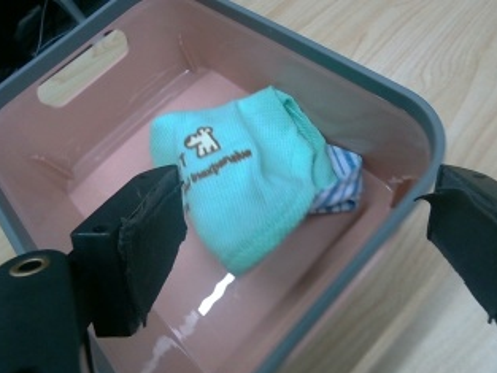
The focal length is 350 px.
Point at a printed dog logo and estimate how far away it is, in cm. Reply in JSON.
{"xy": [202, 143], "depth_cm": 22.5}
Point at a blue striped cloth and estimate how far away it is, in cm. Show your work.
Pixel: (340, 183)
Edges: (332, 213), (349, 152)
Span in the image = √((349 − 332)² + (213 − 152)²) = 63 px
Real span ≈ 4.3 cm
Depth = focal length × real span / span in the image = 350 × 4.3 / 63 = 23.9 cm
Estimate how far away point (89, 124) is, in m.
0.302
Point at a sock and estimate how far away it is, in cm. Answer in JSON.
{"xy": [251, 183], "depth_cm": 20.5}
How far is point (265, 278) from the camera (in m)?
0.236
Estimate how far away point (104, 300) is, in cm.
6.9
